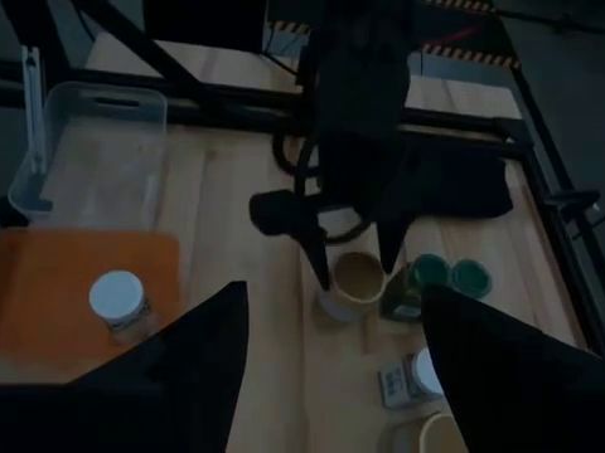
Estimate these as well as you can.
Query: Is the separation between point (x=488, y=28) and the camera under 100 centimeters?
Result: no
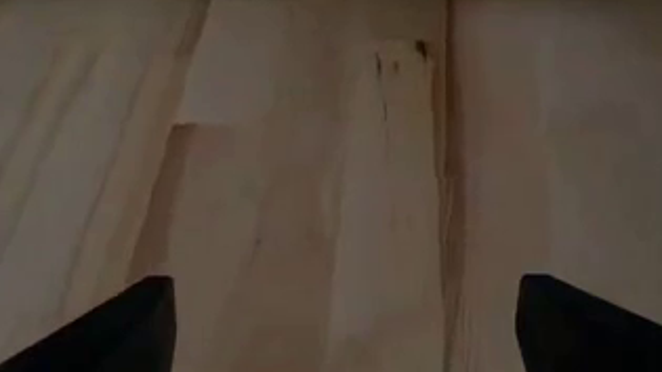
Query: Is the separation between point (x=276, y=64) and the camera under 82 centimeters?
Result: yes
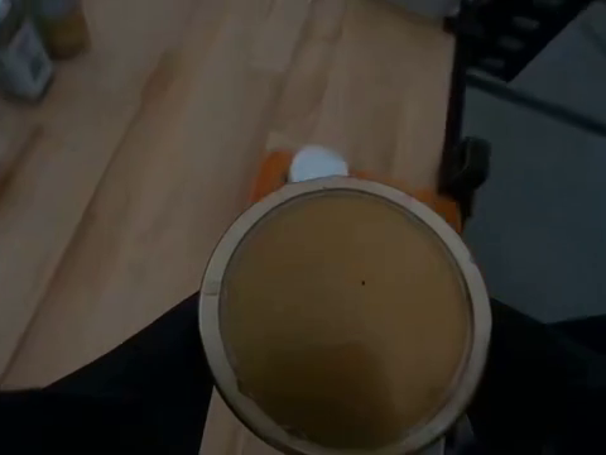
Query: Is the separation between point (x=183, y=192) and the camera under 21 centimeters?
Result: no
